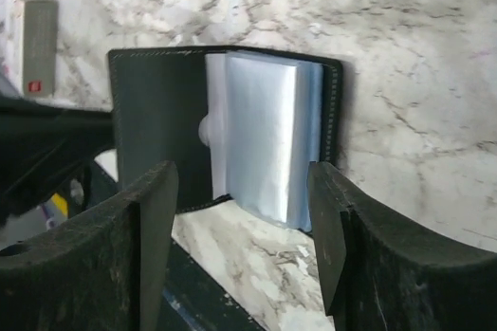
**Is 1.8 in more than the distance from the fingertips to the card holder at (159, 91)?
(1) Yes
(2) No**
2

